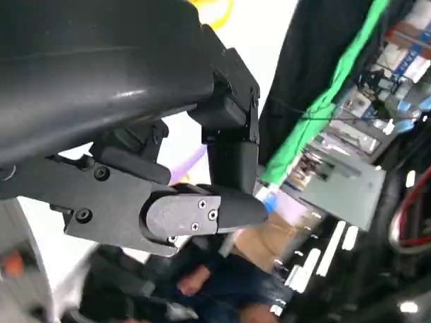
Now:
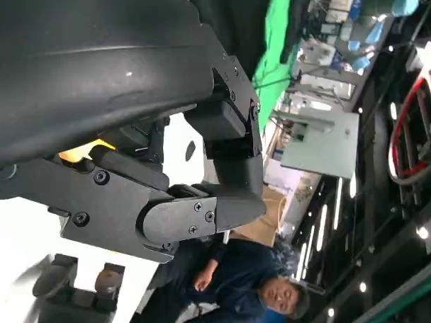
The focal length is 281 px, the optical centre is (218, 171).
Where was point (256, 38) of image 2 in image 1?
[324, 74]
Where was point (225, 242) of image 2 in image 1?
[223, 254]
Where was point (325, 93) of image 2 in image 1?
[349, 141]
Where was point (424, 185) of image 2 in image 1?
[424, 260]
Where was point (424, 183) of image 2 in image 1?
[424, 258]
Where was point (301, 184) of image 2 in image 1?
[300, 222]
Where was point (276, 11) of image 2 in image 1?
[350, 57]
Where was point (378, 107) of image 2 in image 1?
[397, 170]
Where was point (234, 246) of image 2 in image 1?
[229, 261]
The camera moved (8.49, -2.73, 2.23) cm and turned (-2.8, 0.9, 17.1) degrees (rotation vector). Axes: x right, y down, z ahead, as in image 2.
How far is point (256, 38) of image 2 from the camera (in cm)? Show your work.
Same point in image 1: (324, 74)
Lens distortion: small
Corrected for the turn = (324, 74) rotated by (2.8, -0.9, -17.1) degrees = (286, 32)
Parallax in x = 286 - 256 = 30 px
Pixels from centre = 286 - 218 = 68 px
Depth = (focal length × move right - pixels from centre × move ahead) / parallax = (281 × 8.49 - 68 × 2.23) / 30 = (2385.69 - 151.64) / 30 = 2234.05 / 30 = 74.5 cm
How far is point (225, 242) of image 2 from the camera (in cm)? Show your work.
Same point in image 1: (223, 254)
Lens distortion: small
Corrected for the turn = (223, 254) rotated by (2.8, -0.9, -17.1) degrees = (240, 235)
Parallax in x = 240 - 225 = 15 px
Pixels from centre = 240 - 218 = 22 px
Depth = (focal length × move right - pixels from centre × move ahead) / parallax = (281 × 8.49 - 22 × 2.23) / 15 = (2385.69 - 49.06) / 15 = 2336.63 / 15 = 155.8 cm
